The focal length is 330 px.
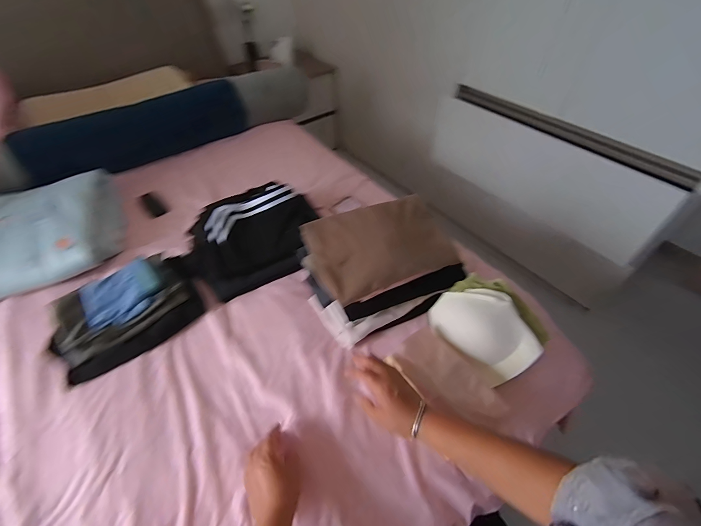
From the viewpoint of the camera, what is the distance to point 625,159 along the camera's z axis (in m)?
0.982

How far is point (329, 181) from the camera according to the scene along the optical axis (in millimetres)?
1056

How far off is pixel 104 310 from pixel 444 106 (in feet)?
4.228

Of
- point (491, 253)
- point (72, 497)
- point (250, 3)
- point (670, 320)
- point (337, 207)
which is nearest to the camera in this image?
point (72, 497)

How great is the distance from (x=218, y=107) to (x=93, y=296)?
2.919ft

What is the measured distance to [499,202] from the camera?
1.312 metres

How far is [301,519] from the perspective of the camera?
0.495 metres

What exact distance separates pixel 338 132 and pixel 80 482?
2062mm

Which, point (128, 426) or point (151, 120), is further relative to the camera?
point (151, 120)

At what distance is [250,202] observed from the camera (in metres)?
0.820

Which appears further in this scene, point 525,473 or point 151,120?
point 151,120

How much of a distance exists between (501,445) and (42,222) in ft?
3.509

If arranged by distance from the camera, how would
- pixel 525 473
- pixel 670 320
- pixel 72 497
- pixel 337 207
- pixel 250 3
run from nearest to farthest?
pixel 525 473 → pixel 72 497 → pixel 337 207 → pixel 670 320 → pixel 250 3

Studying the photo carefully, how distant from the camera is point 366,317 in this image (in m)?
0.679

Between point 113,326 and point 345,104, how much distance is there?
5.884 feet

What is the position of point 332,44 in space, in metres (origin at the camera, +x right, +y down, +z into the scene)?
(-0.098, -1.205, 1.839)

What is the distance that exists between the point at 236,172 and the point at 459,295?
0.853 meters

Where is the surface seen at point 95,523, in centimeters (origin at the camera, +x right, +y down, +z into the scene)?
(-38.2, 39.0, 49.9)

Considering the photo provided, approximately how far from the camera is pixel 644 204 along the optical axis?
3.104 feet

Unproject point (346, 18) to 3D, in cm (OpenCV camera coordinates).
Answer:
(-1.8, -124.6, 170.0)

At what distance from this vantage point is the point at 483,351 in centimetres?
60.1

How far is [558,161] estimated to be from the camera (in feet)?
3.465

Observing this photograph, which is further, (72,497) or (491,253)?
(491,253)
